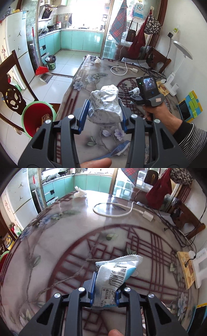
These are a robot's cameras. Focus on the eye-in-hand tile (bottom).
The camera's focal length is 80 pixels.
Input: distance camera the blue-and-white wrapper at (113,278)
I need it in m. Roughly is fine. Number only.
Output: 0.09
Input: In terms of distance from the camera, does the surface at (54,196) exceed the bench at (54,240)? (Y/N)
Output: Y
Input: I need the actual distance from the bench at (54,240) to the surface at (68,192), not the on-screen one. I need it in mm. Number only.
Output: 2494
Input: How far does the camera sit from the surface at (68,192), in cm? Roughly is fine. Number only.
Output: 160
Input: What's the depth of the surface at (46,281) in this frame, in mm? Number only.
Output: 118
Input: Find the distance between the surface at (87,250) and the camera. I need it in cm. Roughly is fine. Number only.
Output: 16
